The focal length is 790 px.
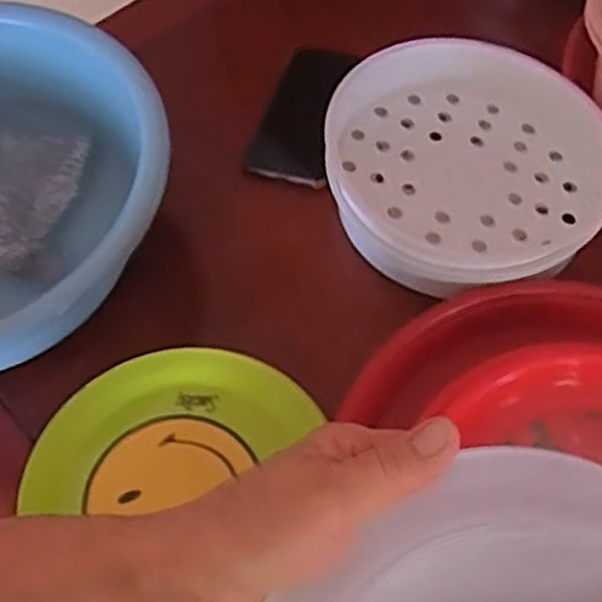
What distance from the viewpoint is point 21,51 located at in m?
0.630

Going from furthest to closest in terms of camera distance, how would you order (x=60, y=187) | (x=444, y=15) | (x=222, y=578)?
(x=444, y=15)
(x=60, y=187)
(x=222, y=578)

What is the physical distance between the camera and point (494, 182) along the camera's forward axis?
634 millimetres

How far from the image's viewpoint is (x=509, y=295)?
0.563m

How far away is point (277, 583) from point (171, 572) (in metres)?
0.037

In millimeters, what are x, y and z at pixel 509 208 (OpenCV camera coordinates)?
(164, -73, 621)

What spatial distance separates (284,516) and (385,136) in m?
0.438

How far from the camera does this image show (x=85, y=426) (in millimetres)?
539

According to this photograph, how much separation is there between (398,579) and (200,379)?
0.286 metres

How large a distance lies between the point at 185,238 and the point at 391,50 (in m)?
0.238

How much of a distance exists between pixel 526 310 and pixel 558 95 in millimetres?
216

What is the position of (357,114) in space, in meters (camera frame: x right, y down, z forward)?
(0.047, -0.154, 0.649)

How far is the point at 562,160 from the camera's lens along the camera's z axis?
662mm

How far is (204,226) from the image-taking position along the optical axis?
0.684 meters

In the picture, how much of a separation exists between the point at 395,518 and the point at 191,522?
0.242 feet

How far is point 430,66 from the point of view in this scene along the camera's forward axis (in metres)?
0.667

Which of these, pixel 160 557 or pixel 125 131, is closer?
pixel 160 557

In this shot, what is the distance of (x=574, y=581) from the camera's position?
0.290m

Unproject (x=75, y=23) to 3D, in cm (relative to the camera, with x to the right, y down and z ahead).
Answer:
(-17.6, -21.7, 61.0)

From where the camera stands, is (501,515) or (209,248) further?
(209,248)

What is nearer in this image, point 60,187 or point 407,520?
point 407,520

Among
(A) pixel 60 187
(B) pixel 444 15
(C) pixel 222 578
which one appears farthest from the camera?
(B) pixel 444 15

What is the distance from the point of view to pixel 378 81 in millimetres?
648
